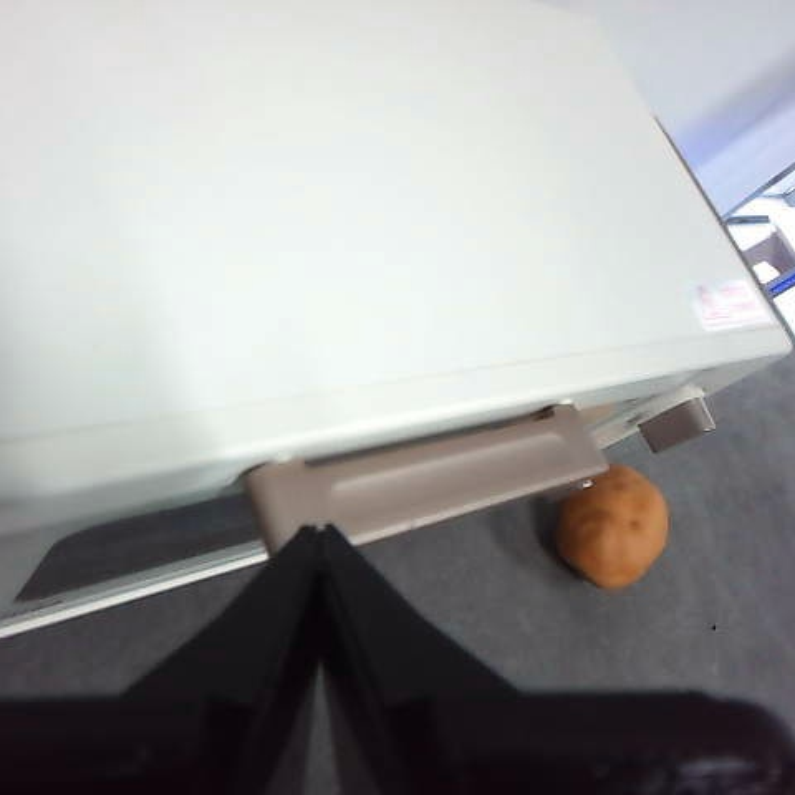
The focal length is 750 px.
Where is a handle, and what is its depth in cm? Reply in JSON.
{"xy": [429, 477], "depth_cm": 22.3}
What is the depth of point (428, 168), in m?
0.26
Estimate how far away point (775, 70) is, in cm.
101.5
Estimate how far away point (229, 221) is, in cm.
21.0
